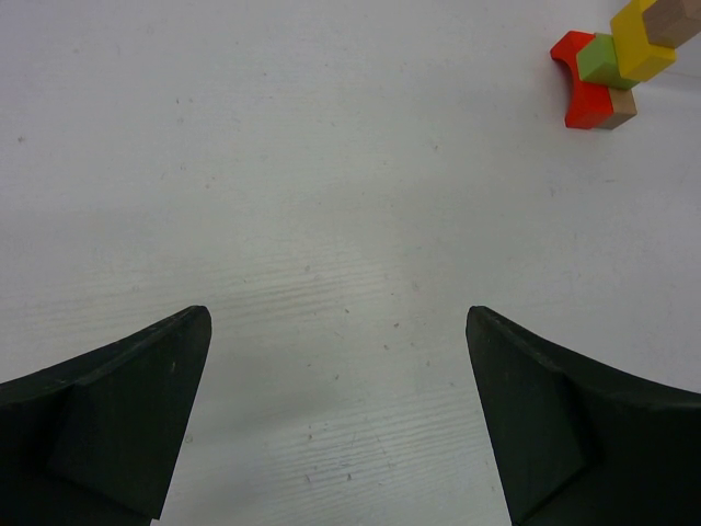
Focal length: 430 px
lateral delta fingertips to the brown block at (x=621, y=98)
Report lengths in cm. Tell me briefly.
Approximately 22.7 cm to the right.

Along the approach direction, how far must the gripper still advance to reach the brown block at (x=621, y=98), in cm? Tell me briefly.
25.3 cm.

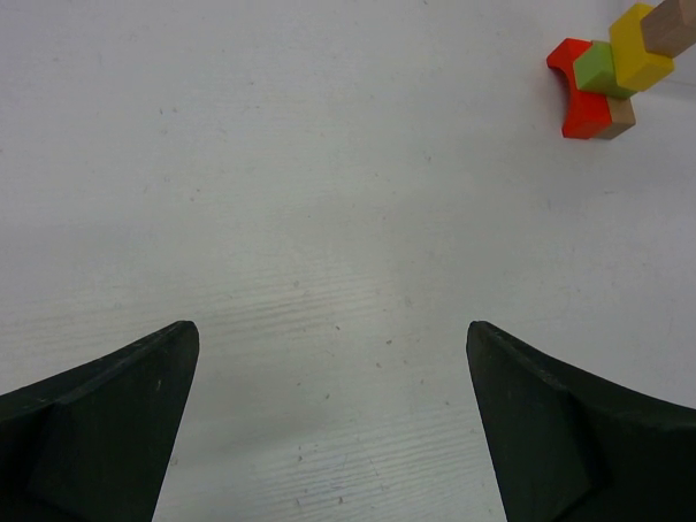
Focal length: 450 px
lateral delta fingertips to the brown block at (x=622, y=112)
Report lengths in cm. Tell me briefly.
Approximately 22.6 cm to the right.

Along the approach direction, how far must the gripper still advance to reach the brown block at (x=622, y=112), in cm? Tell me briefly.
25.3 cm.

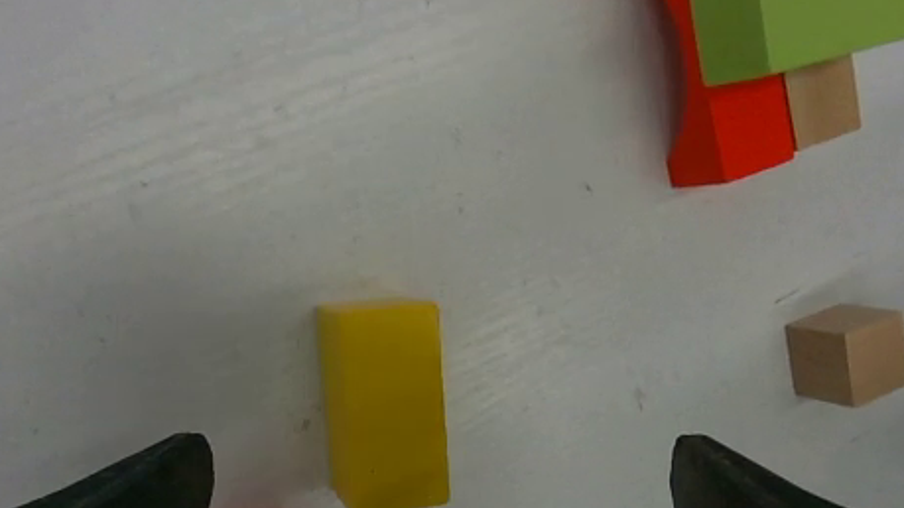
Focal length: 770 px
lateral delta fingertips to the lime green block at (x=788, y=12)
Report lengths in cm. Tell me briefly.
Approximately 8.6 cm to the right.

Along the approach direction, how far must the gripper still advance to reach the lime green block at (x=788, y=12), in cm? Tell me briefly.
10.9 cm.

